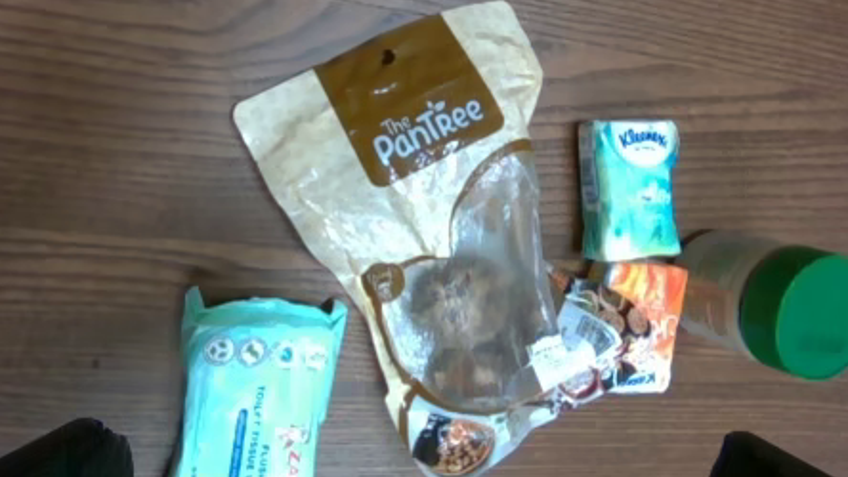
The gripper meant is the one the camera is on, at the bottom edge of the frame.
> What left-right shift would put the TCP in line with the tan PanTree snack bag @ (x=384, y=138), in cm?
left by 1.4
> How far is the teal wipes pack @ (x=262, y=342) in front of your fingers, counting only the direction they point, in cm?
17.1
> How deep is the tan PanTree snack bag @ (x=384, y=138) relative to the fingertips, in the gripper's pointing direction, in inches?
8.1
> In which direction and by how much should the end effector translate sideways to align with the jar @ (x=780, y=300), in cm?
right by 17.8
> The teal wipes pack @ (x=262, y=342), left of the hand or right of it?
left
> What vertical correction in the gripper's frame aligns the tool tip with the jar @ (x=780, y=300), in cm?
down by 8.7
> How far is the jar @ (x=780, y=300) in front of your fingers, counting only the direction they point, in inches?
7.3
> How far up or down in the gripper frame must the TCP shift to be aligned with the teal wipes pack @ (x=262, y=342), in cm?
down by 10.1
